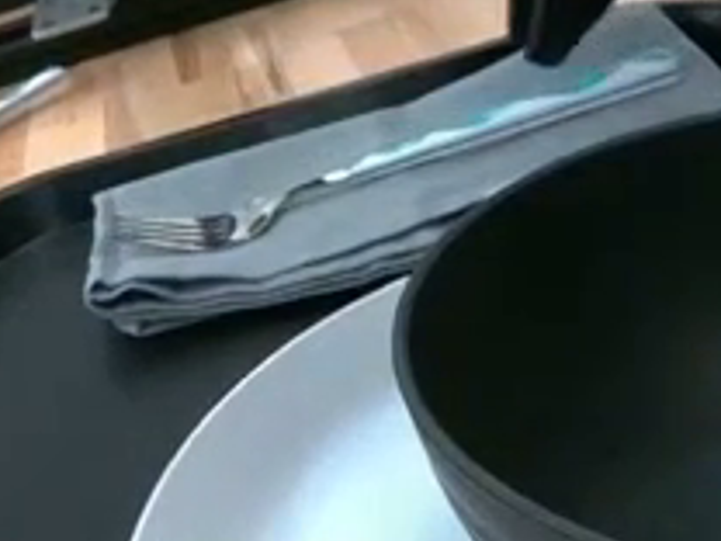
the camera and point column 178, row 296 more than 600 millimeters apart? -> Nope
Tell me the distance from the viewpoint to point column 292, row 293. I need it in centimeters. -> Maybe 38.9 centimeters.
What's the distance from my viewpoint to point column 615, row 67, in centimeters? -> Approximately 47.7 centimeters.
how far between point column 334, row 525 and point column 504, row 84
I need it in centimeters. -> Estimated: 26.3 centimeters.
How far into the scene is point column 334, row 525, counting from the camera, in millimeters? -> Roughly 269 millimeters.
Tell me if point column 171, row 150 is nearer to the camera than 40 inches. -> Yep
